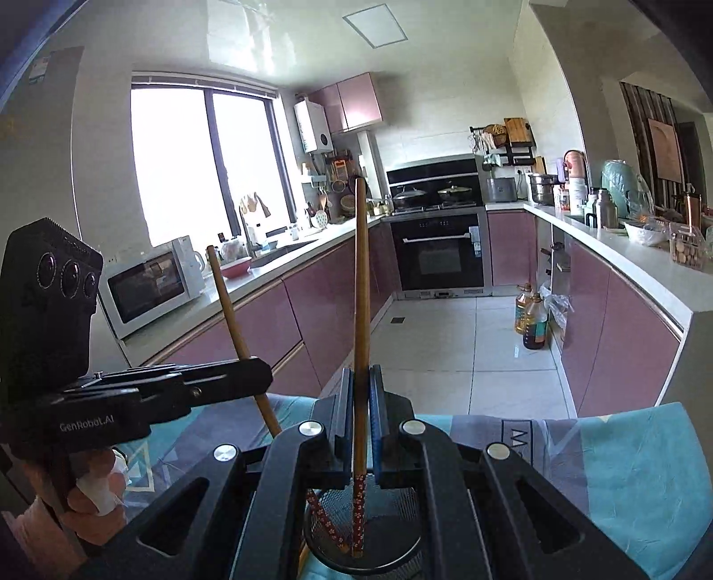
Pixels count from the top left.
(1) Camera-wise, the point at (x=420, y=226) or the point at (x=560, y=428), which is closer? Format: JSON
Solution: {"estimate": "point at (x=560, y=428)"}
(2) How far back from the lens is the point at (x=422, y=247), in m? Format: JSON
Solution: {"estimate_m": 2.27}
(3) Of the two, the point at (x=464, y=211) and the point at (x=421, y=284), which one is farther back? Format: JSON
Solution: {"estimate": "point at (x=421, y=284)"}
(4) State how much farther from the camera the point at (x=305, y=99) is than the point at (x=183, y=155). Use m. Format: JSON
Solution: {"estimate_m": 0.75}
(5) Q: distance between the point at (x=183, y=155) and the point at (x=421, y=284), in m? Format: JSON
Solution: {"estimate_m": 2.18}
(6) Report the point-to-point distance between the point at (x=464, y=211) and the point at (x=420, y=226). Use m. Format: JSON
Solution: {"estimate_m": 0.40}
